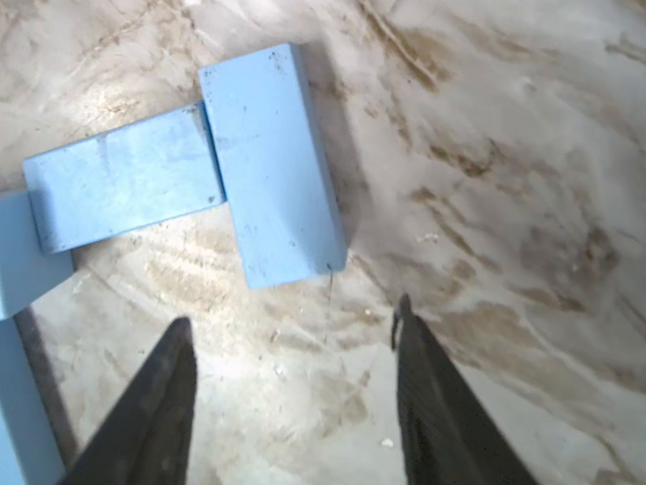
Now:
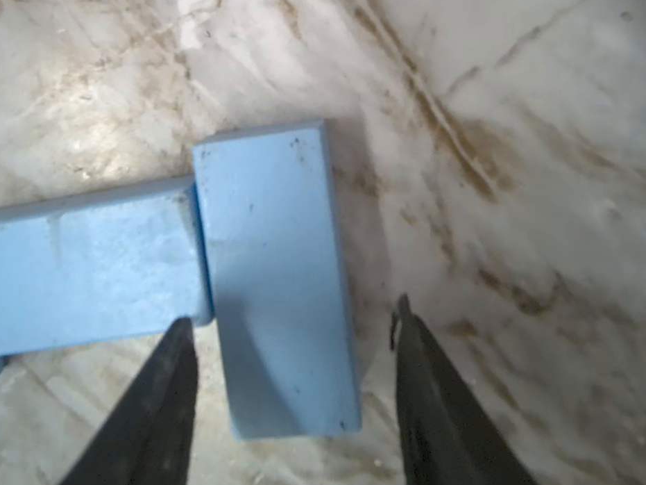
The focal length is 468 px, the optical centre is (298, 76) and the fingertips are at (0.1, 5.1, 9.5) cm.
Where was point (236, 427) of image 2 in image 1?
[250, 279]
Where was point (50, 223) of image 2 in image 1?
[99, 142]
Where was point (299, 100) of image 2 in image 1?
[278, 33]
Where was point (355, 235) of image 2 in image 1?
[331, 132]
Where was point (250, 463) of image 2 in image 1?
[268, 325]
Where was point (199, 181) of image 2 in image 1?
[205, 95]
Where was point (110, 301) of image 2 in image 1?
[148, 195]
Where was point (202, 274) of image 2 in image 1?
[214, 165]
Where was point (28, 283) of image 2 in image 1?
[87, 190]
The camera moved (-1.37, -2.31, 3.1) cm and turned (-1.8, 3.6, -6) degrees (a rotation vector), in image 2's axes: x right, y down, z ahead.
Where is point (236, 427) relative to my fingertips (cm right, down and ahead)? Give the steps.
Match in image 1: (250, 279)
Lens distortion: small
With the camera's turn undone = (250, 279) rotated by (1.8, -3.6, 6) degrees = (201, 256)
Parallax in y = 256 - 427 = -171 px
Pixels from centre = 256 - 76 = 180 px
Depth = (focal length * move down - pixels from centre * move ahead) / parallax = (468 * (-2.31) - 180 * 3.1) / (-171) = (-1081.08 - 558) / (-171) = -1639.08 / (-171) = 9.6 cm
Right of the camera ≈ -1.3 cm
Down from the camera ≈ 6.7 cm
Offset = (right, down, depth) - fingertips = (-1.3, 6.7, 9.6) - (0.1, 5.1, 9.5) = (-1.4, 1.6, 0.1) cm
If I closed now, would that point be between the fingertips? maybe
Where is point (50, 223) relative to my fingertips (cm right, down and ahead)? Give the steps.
Match in image 1: (99, 142)
Lens distortion: small
With the camera's turn undone = (99, 142) rotated by (1.8, -3.6, 6) degrees = (59, 106)
Parallax in y = 106 - 223 = -117 px
Pixels from centre = 106 - 76 = 30 px
Depth = (focal length * move down - pixels from centre * move ahead) / parallax = (468 * (-2.31) - 30 * 3.1) / (-117) = (-1081.08 - 93) / (-117) = -1174.08 / (-117) = 10.0 cm
Right of the camera ≈ -5.3 cm
Down from the camera ≈ 2.9 cm
Offset = (right, down, depth) - fingertips = (-5.3, 2.9, 10.0) - (0.1, 5.1, 9.5) = (-5.4, -2.2, 0.5) cm
If I closed now, would that point be between the fingertips? no
